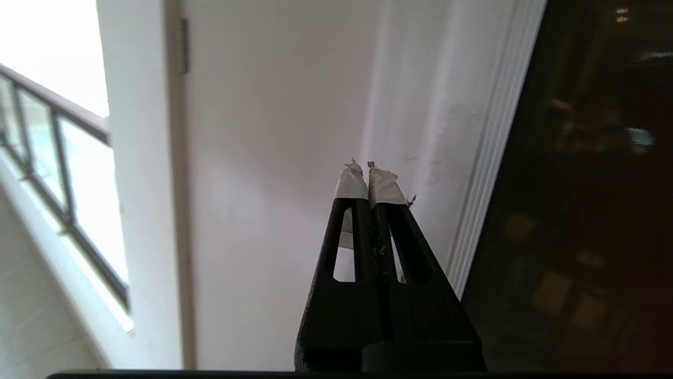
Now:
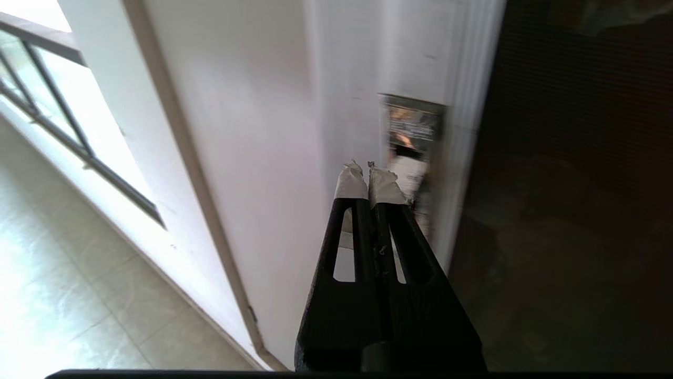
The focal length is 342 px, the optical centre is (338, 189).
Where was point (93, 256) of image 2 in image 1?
[30, 330]
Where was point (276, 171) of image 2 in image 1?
[266, 276]
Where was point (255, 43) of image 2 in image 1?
[275, 167]
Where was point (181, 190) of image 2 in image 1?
[162, 276]
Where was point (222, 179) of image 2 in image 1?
[208, 273]
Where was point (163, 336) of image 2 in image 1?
out of view
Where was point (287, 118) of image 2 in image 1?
[289, 231]
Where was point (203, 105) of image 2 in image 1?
[212, 204]
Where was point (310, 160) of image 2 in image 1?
[302, 272]
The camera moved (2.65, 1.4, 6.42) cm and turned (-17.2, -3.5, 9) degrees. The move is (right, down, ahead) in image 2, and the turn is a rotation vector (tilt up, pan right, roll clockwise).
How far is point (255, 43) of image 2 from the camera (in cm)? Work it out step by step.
Match in image 1: (275, 167)
Lens distortion: small
With the camera's turn undone = (275, 167) rotated by (17.2, 3.5, -9) degrees = (282, 69)
Disparity in x = 282 - 255 = 27 px
Pixels from centre = 282 - 338 = -56 px
Depth = (focal length * move right - pixels from centre * move ahead) / disparity = (342 * 2.65 - (-56) * 6.42) / 27 = (906.3 - (-359.52)) / 27 = 1265.82 / 27 = 46.9 cm
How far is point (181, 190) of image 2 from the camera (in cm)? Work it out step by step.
Match in image 1: (162, 276)
Lens distortion: small
With the camera's turn undone = (162, 276) rotated by (17.2, 3.5, -9) degrees = (201, 194)
Disparity in x = 201 - 181 = 20 px
Pixels from centre = 201 - 338 = -137 px
Depth = (focal length * move right - pixels from centre * move ahead) / disparity = (342 * 2.65 - (-137) * 6.42) / 20 = (906.3 - (-879.54)) / 20 = 1785.84 / 20 = 89.3 cm
